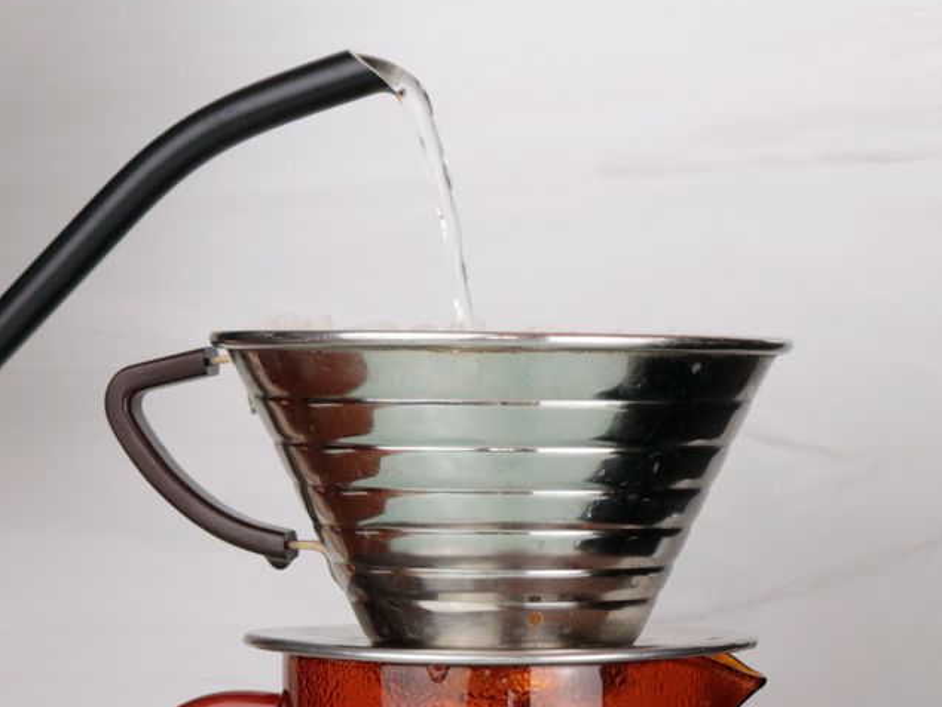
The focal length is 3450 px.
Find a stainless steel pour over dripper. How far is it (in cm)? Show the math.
Position in the image: (476, 465)
Opposite edges: (128, 452), (710, 479)
Span in the image = sqrt((710 - 128)^2 + (479 - 452)^2) = 583 px
Real span: about 10.7 cm
Depth = focal length * real span / span in the image = 3450 * 10.7 / 583 = 63.3 cm
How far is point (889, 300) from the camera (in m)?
0.812
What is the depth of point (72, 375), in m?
0.830
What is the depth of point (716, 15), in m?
0.807
